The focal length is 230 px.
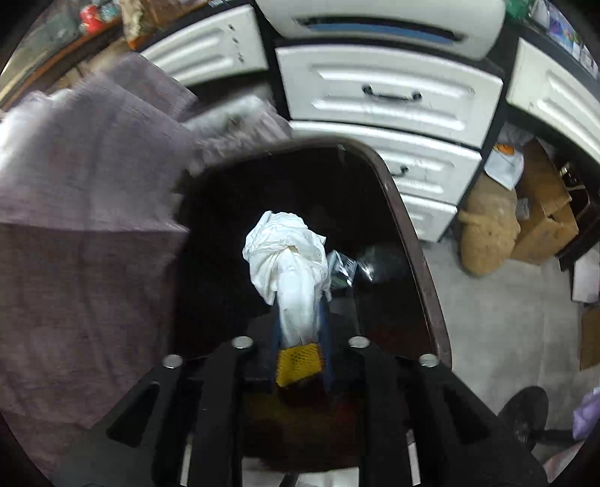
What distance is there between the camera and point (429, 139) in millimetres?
393

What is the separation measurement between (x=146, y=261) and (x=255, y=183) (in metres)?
0.17

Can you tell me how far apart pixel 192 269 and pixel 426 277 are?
0.21m

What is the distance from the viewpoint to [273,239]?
13.6 cm

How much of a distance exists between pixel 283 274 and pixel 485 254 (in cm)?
70.0

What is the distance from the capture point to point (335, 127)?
44.7 cm

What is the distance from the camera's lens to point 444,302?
2.025 ft

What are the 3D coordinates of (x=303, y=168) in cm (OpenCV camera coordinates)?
(0.3, -8.9, 26.5)

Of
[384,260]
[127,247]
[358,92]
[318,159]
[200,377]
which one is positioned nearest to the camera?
[200,377]

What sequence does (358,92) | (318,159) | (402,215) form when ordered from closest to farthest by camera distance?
(402,215), (318,159), (358,92)

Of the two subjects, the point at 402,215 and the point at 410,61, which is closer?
the point at 402,215

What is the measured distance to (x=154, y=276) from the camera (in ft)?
0.51

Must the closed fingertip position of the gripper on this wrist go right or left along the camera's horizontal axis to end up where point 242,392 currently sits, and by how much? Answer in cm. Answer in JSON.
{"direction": "left", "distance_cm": 2.0}

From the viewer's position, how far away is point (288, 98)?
1.381 feet

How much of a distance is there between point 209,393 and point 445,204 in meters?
0.63

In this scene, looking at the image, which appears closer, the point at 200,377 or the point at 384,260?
the point at 200,377

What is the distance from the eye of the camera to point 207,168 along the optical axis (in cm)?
24.0

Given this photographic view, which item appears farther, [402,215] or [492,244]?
[492,244]

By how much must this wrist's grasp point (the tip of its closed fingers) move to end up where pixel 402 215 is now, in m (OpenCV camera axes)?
(0.080, -0.058, 0.042)

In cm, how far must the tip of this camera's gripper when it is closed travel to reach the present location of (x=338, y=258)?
24.0

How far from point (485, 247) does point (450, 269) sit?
0.554 ft

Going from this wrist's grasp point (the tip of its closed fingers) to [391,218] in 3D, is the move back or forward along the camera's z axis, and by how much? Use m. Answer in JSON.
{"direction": "forward", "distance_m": 0.050}

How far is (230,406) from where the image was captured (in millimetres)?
47

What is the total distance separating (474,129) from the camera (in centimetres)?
32.3

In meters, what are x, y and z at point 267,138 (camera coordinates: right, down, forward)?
(-0.078, -0.241, 0.488)

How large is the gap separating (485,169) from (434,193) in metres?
0.24

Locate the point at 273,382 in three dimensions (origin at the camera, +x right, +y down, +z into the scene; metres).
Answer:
(-0.009, 0.044, 0.063)
